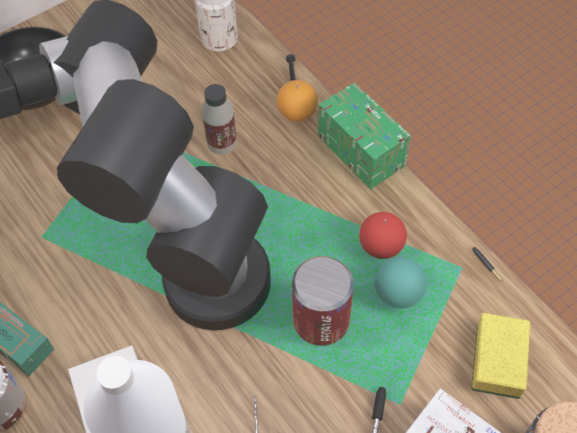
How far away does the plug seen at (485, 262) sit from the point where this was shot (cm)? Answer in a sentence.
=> From where the picture was taken, the plug seen at (485, 262) is about 113.5 cm away.
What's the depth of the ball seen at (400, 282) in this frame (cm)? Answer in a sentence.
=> Measured from the camera, the ball seen at (400, 282) is 105.8 cm away.
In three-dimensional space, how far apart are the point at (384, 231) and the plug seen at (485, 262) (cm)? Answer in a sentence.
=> The distance separating the point at (384, 231) and the plug seen at (485, 262) is roughly 14.8 cm.
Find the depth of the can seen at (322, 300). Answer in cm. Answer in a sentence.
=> The distance from the camera to the can seen at (322, 300) comes out to 99.4 cm.
